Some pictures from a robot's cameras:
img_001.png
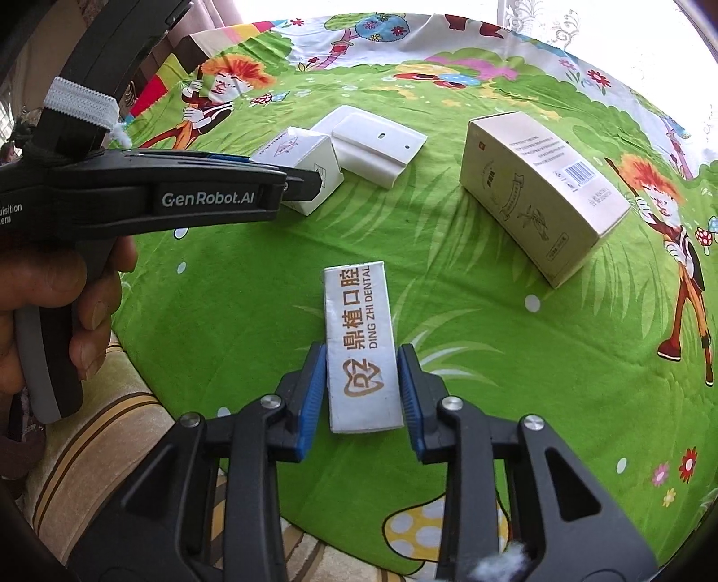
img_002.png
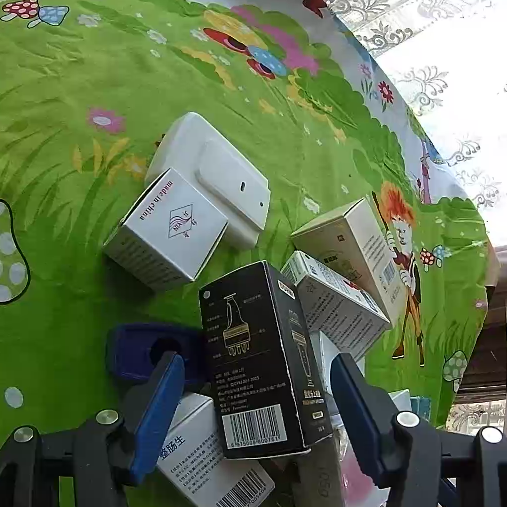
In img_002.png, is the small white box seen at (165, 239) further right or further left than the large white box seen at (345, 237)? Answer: left
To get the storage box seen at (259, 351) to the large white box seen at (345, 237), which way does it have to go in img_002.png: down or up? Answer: up
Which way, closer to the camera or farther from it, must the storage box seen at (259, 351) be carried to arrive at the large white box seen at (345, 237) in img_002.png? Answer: farther
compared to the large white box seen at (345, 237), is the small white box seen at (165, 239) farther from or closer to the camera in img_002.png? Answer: closer
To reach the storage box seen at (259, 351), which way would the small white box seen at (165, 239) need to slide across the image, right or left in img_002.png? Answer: right
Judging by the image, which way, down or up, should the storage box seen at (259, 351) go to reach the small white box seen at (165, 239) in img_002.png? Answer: up
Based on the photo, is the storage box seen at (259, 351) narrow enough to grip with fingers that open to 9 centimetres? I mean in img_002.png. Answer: Yes.
